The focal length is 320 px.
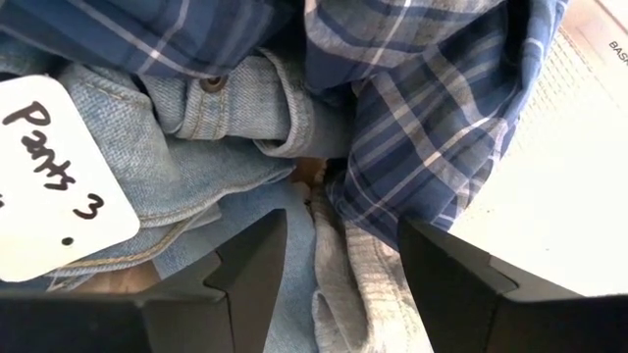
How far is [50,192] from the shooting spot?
0.08 metres

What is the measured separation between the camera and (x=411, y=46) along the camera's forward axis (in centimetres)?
8.9

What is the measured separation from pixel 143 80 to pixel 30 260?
5.9 centimetres

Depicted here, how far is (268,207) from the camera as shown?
0.18 metres

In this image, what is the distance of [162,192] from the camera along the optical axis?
118 mm

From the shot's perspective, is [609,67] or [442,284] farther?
[609,67]

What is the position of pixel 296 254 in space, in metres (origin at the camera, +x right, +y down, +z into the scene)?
(-0.008, 0.041, 0.171)

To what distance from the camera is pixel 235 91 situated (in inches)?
4.21

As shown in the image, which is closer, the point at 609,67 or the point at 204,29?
the point at 204,29

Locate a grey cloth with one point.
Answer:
(353,284)

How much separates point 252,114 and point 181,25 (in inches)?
1.75

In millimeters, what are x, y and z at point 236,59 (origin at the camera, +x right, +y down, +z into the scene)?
(-22, -35, 95)

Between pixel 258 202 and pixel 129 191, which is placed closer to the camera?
pixel 129 191

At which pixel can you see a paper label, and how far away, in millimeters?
(54,167), 82 millimeters

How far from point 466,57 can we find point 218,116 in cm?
7.9

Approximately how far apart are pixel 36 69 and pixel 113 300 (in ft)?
0.26

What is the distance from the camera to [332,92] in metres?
0.12

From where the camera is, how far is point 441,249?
0.08m

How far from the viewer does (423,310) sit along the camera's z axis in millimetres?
86
